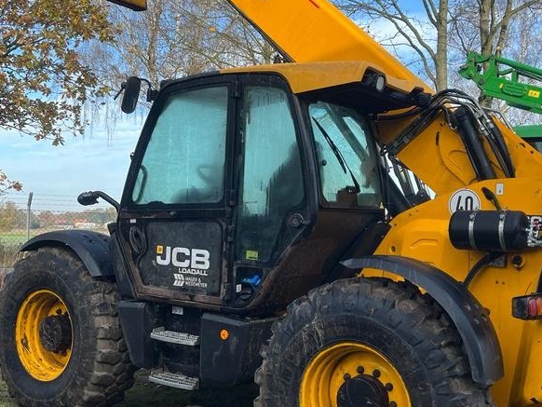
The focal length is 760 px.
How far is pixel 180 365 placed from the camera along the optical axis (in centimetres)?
474

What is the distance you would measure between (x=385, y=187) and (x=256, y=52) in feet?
43.3

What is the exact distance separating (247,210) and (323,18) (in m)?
1.31

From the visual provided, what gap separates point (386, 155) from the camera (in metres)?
4.64

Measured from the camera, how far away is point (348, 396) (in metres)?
3.77

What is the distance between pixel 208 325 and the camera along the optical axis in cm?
445

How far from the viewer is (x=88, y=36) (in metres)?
11.6

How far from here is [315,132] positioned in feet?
14.1

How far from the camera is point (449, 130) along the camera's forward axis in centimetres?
444

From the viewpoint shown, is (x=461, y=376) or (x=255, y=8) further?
(x=255, y=8)

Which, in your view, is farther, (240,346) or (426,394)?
(240,346)

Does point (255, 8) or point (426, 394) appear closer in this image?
point (426, 394)

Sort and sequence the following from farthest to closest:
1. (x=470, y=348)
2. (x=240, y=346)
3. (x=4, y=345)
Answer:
(x=4, y=345), (x=240, y=346), (x=470, y=348)

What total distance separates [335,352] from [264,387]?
1.42 feet

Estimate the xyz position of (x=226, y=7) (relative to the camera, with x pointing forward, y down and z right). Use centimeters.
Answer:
(1772, -458, -103)

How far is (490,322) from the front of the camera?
3750mm

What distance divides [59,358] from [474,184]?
3203mm

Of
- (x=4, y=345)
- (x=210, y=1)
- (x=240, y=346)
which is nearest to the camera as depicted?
(x=240, y=346)

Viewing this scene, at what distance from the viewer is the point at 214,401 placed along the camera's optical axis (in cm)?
576

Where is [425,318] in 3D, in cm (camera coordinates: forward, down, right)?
(359, 54, 73)

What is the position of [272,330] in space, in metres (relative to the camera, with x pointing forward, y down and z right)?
(4.20, 0.70, 0.01)

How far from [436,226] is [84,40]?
8934mm

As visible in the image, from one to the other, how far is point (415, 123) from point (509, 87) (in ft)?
16.9
